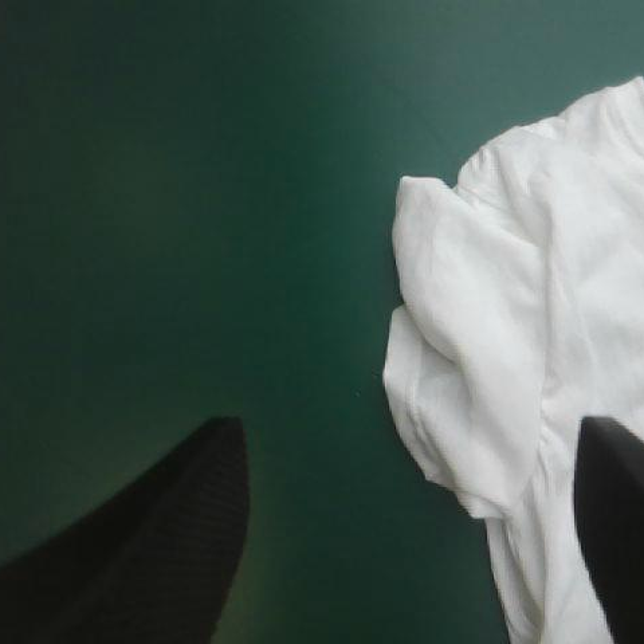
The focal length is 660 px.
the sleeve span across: 8.5cm
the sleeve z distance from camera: 33.2cm
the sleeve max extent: 16.2cm
